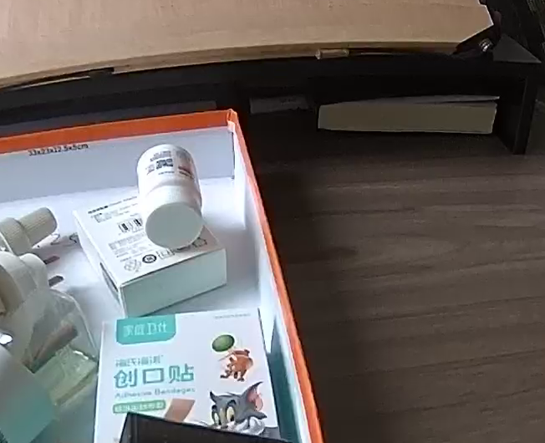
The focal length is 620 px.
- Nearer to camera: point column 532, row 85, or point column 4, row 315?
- Point column 4, row 315
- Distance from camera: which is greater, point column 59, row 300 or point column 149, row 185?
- Point column 149, row 185
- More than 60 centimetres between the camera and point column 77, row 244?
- No
